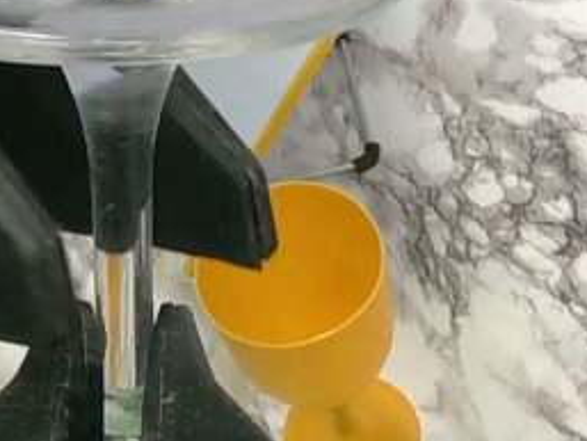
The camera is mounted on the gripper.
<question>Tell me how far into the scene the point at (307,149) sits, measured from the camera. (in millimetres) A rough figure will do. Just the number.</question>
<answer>651</answer>
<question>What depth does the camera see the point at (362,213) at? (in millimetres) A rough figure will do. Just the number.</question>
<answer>389</answer>
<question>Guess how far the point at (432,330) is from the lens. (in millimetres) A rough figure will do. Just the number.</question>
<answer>538</answer>
